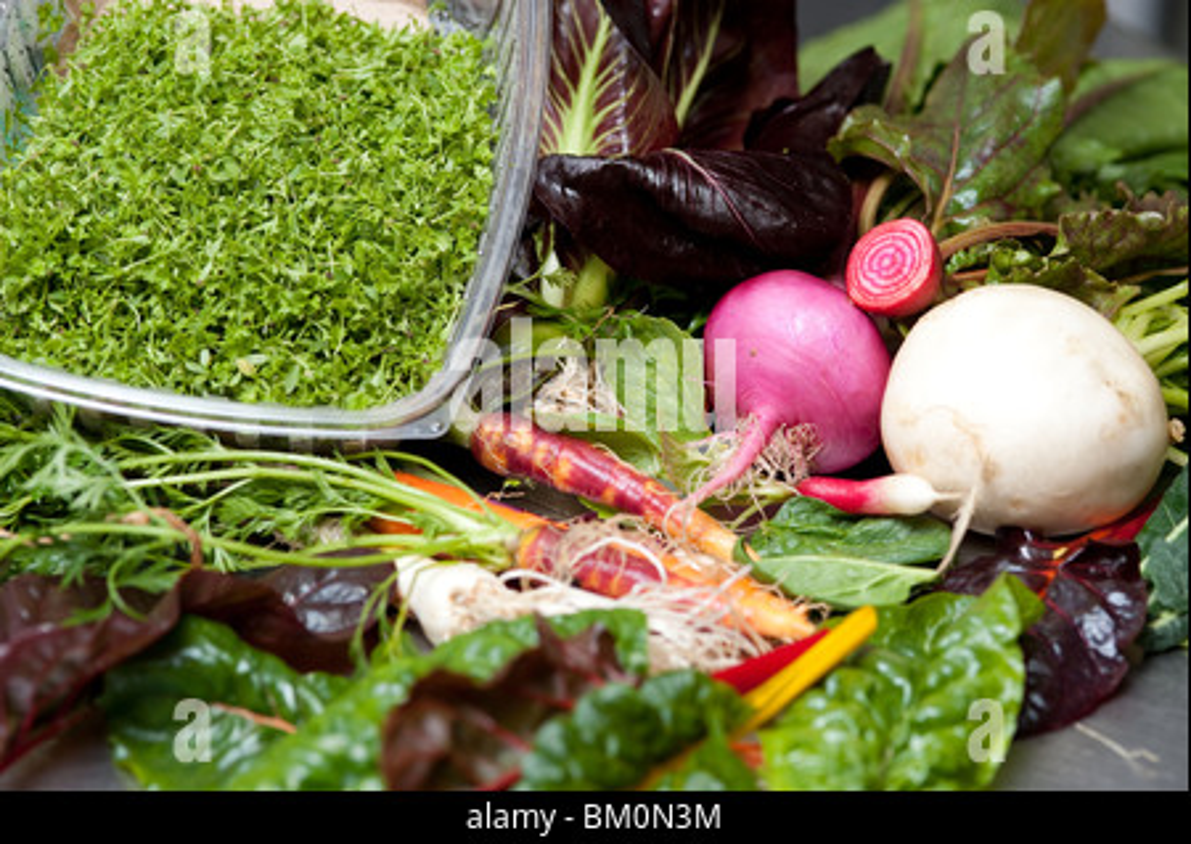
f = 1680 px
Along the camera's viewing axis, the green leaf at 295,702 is 39 cm out.
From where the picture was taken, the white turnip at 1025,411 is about 44 cm away.
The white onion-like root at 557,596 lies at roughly 43 cm from the camera.
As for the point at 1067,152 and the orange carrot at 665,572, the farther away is the point at 1067,152.
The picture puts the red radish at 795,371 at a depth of 48 cm.
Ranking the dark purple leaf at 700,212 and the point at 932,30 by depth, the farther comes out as the point at 932,30.
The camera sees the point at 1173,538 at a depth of 42 cm.
